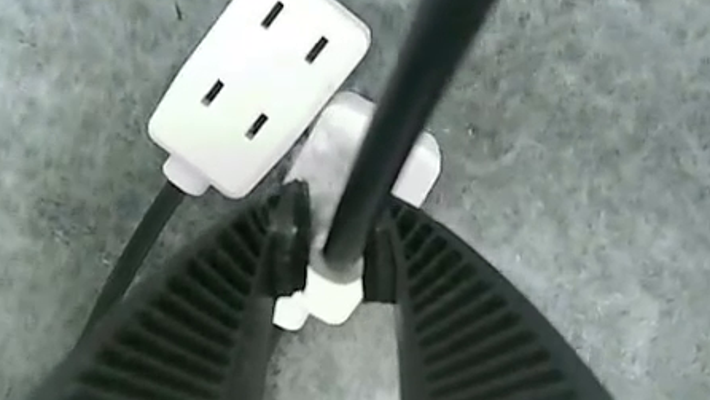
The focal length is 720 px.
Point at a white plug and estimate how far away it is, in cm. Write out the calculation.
Location: (285, 45)
Opposite edges: (197, 48), (304, 128)
Size in the image = sqrt((304 - 197)^2 + (128 - 48)^2) = 134 px
Real size ≈ 2.9 cm
Depth = focal length * real size / size in the image = 720 * 2.9 / 134 = 15.6 cm
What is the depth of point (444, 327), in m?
0.10
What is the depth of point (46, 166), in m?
0.18
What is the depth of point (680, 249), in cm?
18.4
